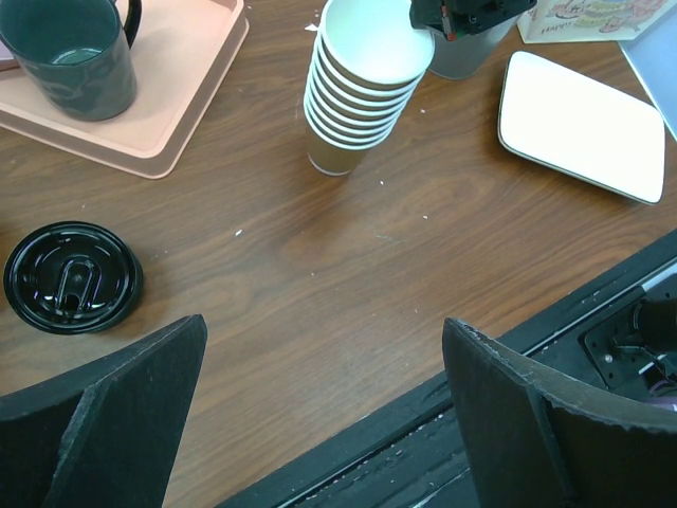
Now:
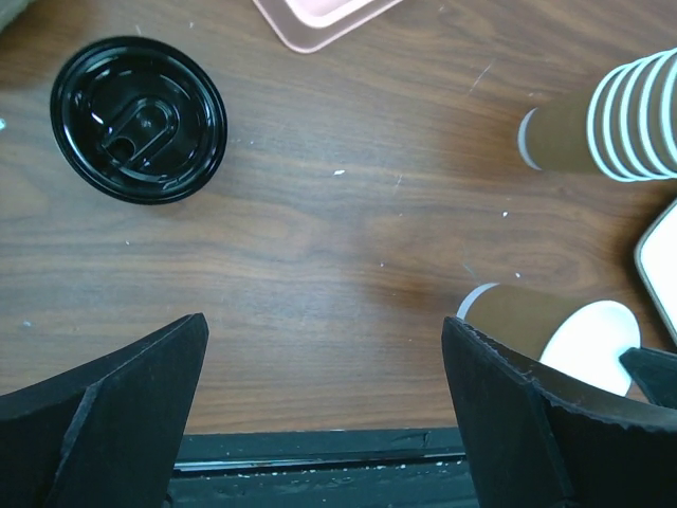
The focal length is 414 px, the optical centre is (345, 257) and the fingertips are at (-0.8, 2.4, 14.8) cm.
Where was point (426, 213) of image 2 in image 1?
[321, 219]
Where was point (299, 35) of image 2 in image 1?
[155, 167]
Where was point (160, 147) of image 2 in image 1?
[94, 287]
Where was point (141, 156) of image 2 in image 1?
[85, 300]
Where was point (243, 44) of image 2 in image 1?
[123, 196]
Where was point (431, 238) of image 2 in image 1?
[336, 233]
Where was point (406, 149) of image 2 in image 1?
[276, 188]
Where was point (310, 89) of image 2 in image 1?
[184, 194]
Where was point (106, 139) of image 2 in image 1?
[57, 302]
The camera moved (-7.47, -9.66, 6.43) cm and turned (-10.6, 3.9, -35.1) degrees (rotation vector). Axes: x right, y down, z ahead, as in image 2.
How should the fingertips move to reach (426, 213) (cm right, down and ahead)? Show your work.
In image 1: (321, 219)
Lens distortion: small
Corrected for the turn = (321, 219) rotated by (10.6, -3.9, 35.1) degrees = (344, 128)
Disparity in y = 128 − 213 = -85 px
Pixels from centre = 128 − 257 = -129 px
Depth = (focal length × move down − pixels from centre × move ahead) ÷ disparity = (414 × (-9.66) − (-129) × 6.43) ÷ (-85) = (-3999.24 − (-829.47)) ÷ (-85) = -3169.77 ÷ (-85) = 37.3 cm
Right of the camera = (x − centre x) × depth ÷ focal length = (426 − 345) × 37.3 ÷ 414 = 7.3 cm
Down from the camera = (y − centre y) × depth ÷ focal length = (213 − 257) × 37.3 ÷ 414 = -4.0 cm
From the fingertips = (right, down, depth) − fingertips = (7.3, -4.0, 37.3) − (-0.8, 2.4, 14.8) = (8.1, -6.4, 22.5) cm
Between the fingers? no
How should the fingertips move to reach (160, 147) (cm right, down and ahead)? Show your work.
In image 1: (94, 287)
Lens distortion: small
Corrected for the turn = (94, 287) rotated by (10.6, -3.9, 35.1) degrees = (100, 42)
Disparity in y = 42 − 147 = -105 px
Pixels from centre = 42 − 257 = -215 px
Depth = (focal length × move down − pixels from centre × move ahead) ÷ disparity = (414 × (-9.66) − (-215) × 6.43) ÷ (-105) = (-3999.24 − (-1382.45)) ÷ (-105) = -2616.79 ÷ (-105) = 24.9 cm
Right of the camera = (x − centre x) × depth ÷ focal length = (160 − 345) × 24.9 ÷ 414 = -11.1 cm
Down from the camera = (y − centre y) × depth ÷ focal length = (147 − 257) × 24.9 ÷ 414 = -6.6 cm
From the fingertips = (right, down, depth) − fingertips = (-11.1, -6.6, 24.9) − (-0.8, 2.4, 14.8) = (-10.3, -9.0, 10.1) cm
Between the fingers? no
